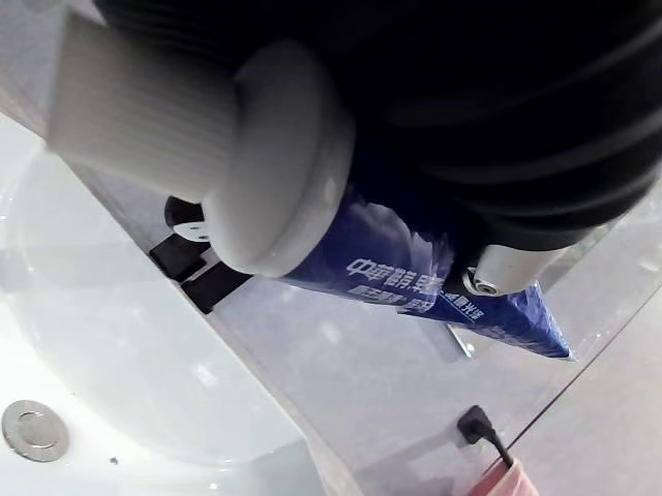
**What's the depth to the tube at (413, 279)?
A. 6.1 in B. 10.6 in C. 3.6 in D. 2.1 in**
C.

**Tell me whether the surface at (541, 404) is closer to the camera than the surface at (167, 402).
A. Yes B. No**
B.

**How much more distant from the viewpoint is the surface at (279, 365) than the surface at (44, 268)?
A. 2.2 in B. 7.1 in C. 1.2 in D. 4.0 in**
B.

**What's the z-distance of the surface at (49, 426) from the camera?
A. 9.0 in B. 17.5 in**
A.

